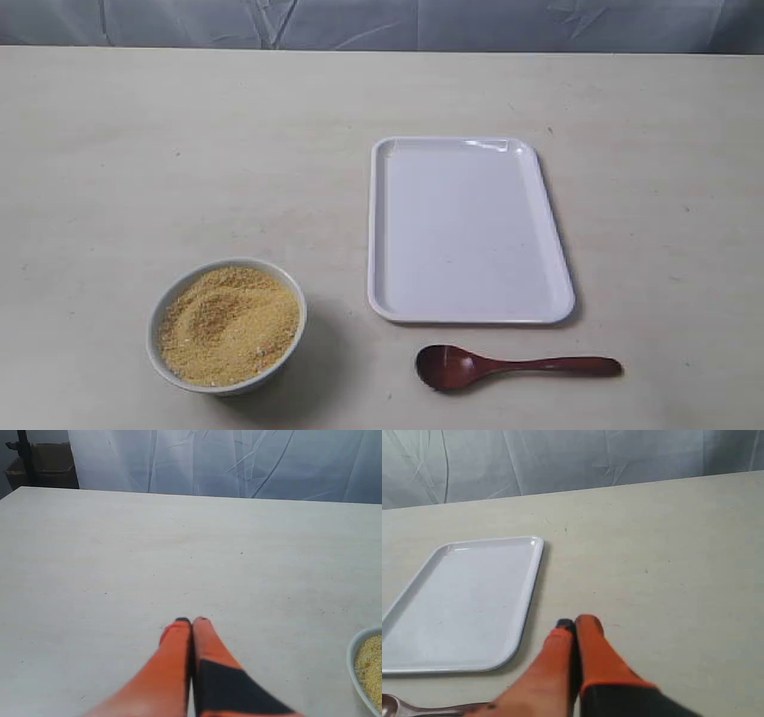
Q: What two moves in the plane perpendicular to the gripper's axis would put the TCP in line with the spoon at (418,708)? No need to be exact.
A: 15 centimetres to the left / 16 centimetres down
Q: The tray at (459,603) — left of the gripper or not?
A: yes
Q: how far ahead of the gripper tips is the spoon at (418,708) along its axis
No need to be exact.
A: 12 centimetres
